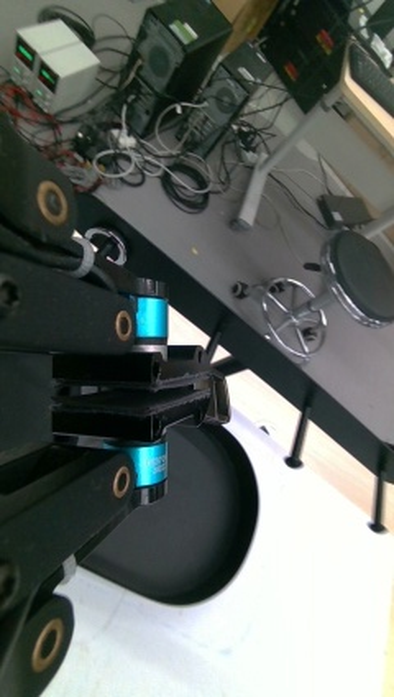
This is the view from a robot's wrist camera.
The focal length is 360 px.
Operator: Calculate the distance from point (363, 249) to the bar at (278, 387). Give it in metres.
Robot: About 1.076 m apart.
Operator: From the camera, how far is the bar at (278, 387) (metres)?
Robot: 0.199 m or so.
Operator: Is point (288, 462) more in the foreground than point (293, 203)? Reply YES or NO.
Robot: YES
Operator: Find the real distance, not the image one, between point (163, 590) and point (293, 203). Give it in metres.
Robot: roughly 1.881 m
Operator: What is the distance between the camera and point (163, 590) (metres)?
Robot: Around 0.298 m.
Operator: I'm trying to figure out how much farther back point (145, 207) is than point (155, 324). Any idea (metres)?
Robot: My estimate is 1.197 m.
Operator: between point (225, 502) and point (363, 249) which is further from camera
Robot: The farther one is point (363, 249).
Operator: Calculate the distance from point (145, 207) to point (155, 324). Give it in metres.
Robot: approx 1.310 m
